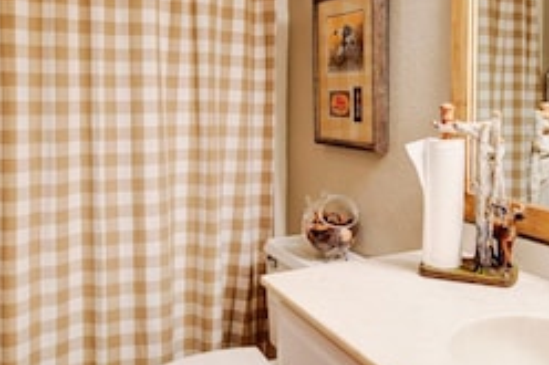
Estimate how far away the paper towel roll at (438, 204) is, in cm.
126.6
